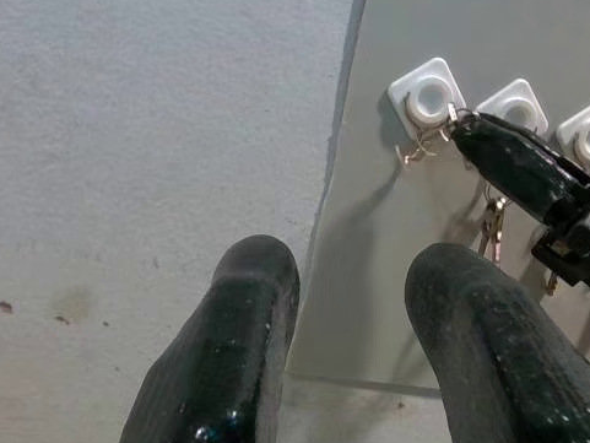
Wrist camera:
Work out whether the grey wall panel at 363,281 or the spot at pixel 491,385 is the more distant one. grey wall panel at 363,281
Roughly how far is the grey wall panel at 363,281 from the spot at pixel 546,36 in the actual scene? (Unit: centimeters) 19.8
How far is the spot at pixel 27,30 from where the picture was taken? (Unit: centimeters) 28.9
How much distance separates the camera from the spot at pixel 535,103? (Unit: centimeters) 31.4
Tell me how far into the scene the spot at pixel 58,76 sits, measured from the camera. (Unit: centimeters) 29.6
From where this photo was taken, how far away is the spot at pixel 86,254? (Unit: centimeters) 32.2
